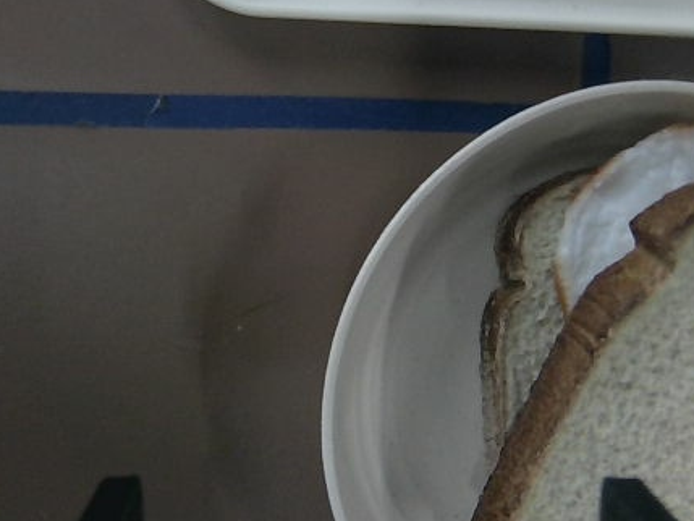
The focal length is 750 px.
**Camera-to-point (x=316, y=0) range?**
217 mm

**Point (x=461, y=33) is how far from point (x=335, y=476)?**
138 mm

**Depth reading at point (x=335, y=476)?**
215 mm

**the camera and point (x=222, y=86) less than 160 mm apart?**
No

**Is point (x=120, y=203) nearer than 100 mm to the camera or not?**
No

**Give the depth of point (x=327, y=59) relative to the camera.**
224 mm

